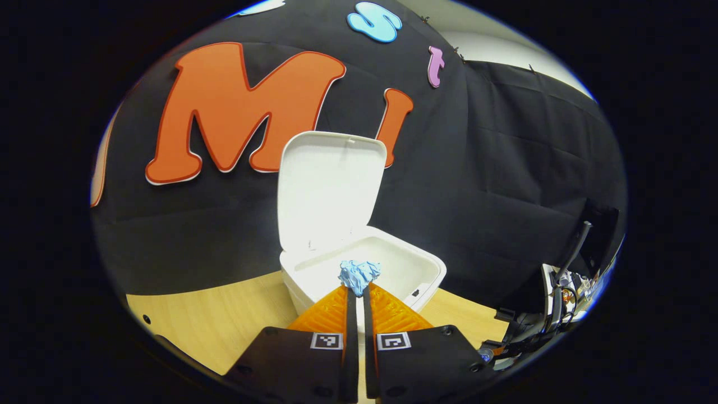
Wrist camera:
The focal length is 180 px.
Work out how far point (238, 173) is from the camera's viewpoint.
293mm
Straight-line distance, point (249, 239) to point (282, 245)?
202mm
How far does point (254, 209) sit from point (305, 320)?
353mm
